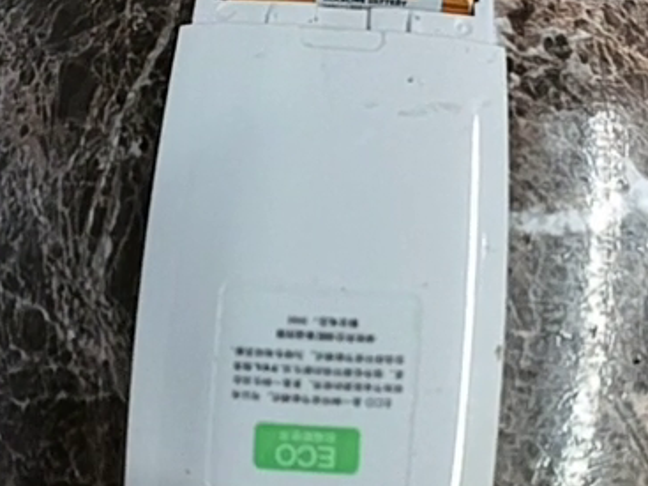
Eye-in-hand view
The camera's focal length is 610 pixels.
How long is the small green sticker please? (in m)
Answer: 0.015m
